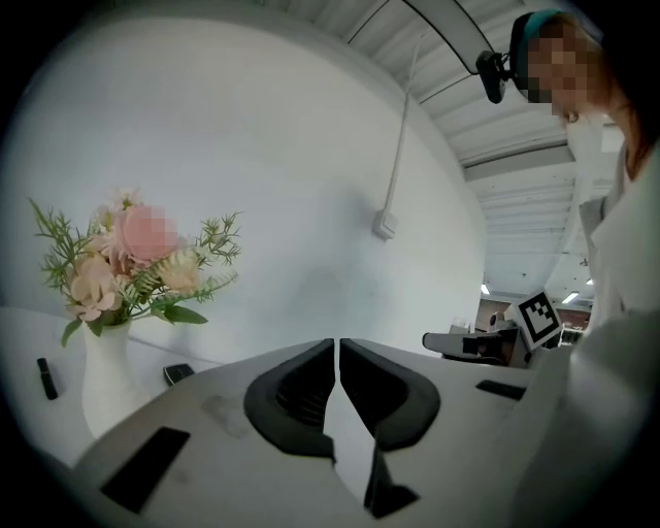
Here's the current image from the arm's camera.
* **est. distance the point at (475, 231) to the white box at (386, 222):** 1532 mm
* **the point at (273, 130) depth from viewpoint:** 371 mm
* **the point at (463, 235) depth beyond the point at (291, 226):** 638 mm
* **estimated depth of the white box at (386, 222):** 529 mm
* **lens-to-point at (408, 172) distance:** 669 mm
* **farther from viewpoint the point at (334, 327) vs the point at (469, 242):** the point at (469, 242)
